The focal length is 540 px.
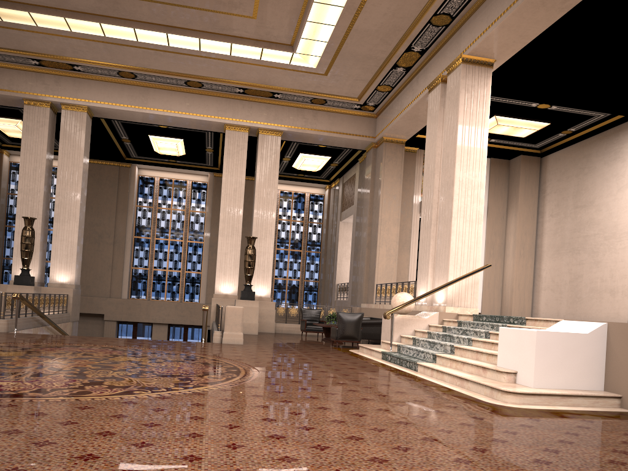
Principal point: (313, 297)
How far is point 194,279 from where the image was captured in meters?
23.7

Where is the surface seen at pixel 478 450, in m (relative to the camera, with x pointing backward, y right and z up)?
(-3.77, 1.15, -1.07)

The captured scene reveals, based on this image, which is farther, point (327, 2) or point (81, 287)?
point (81, 287)

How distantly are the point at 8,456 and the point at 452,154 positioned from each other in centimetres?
1041

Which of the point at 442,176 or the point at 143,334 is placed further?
the point at 143,334

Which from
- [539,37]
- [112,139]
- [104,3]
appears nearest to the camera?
[539,37]

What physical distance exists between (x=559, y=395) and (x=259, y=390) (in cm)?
330

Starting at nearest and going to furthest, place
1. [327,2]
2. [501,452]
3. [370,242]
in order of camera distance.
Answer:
1. [501,452]
2. [327,2]
3. [370,242]

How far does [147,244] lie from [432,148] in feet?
48.3

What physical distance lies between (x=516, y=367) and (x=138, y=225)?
19.9m

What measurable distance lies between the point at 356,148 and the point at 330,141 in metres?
1.10

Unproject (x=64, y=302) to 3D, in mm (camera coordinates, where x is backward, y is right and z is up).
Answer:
(-15294, -7057, -145)

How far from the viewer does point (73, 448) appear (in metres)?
3.20

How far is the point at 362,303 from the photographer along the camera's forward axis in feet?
57.8

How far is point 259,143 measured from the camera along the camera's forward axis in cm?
1693

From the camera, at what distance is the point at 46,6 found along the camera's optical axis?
12.5 m

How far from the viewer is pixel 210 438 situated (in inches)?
142

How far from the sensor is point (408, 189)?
17.9m

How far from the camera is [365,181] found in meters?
18.2

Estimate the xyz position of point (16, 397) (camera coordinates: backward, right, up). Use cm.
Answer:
(-460, -253, -85)

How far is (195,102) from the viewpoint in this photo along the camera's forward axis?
16396 millimetres

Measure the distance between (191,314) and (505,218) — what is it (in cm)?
1294

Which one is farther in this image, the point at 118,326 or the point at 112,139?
the point at 118,326
